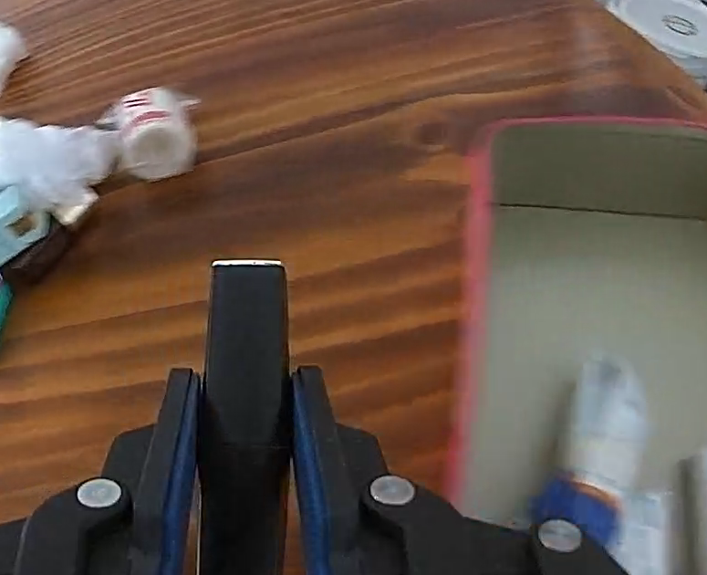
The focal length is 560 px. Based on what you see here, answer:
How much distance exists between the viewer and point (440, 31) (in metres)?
0.337

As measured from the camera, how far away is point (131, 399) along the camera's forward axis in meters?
0.230

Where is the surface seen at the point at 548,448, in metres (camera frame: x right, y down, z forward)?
(0.077, 0.062, 0.202)

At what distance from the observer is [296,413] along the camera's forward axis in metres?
0.105

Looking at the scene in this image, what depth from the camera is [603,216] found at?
0.248 m

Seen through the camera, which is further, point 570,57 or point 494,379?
point 570,57

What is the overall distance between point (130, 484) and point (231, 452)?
2.7cm

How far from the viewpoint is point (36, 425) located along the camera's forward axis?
0.226 m

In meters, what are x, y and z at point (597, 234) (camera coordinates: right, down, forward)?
(0.116, -0.022, 0.245)

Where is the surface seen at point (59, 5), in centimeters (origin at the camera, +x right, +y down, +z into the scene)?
(-27.5, -27.3, 43.8)

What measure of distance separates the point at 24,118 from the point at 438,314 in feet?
1.072

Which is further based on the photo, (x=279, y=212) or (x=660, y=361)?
(x=279, y=212)

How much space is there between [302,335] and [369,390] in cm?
3.8

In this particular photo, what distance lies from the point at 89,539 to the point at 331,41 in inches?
13.36

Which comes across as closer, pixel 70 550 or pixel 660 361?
pixel 70 550

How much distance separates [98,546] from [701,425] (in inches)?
8.73

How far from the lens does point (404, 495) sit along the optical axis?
82 millimetres

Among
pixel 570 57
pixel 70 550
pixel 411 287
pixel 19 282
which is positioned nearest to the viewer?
pixel 70 550

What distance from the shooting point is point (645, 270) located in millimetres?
233

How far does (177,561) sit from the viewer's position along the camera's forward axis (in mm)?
75

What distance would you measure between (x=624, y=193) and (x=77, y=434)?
27.1cm

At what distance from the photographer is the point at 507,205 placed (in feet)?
0.840

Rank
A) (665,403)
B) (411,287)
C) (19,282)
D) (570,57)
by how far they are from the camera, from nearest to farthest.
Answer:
(665,403) → (411,287) → (19,282) → (570,57)
